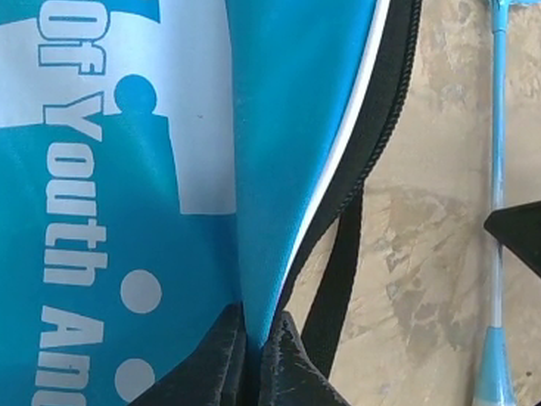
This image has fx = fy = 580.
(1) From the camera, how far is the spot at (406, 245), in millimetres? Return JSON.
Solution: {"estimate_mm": 322}
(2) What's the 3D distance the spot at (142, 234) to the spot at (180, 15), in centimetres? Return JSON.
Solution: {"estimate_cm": 6.2}
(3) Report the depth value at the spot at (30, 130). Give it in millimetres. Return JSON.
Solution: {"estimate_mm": 163}
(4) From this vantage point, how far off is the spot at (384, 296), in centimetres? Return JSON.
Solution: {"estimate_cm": 31.0}
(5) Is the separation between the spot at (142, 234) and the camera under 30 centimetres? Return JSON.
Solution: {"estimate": true}
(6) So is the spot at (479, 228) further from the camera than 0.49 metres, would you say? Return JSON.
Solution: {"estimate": false}
